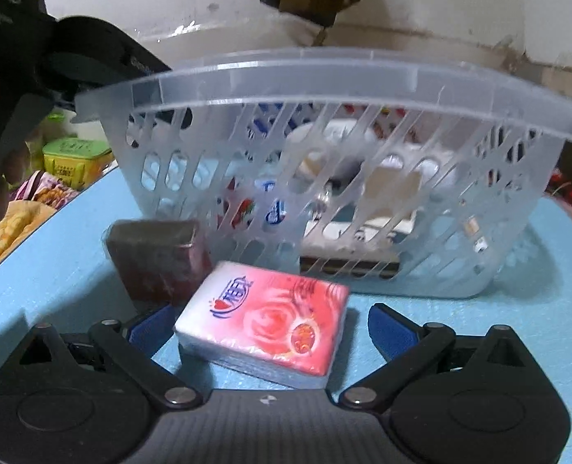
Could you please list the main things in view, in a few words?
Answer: Plastic basket, pinkish-red block-like item, dark brownish item, black gripper fingers
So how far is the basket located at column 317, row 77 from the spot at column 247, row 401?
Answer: The distance is about 10.1 cm.
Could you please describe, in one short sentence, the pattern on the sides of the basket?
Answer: The sides of the basket have rows of slanted, elongated openings.
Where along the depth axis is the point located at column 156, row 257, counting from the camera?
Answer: 14.6 cm, roughly.
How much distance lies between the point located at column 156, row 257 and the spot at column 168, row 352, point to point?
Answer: Around 5.0 cm.
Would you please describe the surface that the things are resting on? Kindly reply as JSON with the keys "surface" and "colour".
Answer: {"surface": "flat tabletop or covering", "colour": "light blue"}
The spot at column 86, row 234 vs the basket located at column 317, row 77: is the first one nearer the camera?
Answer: Nope
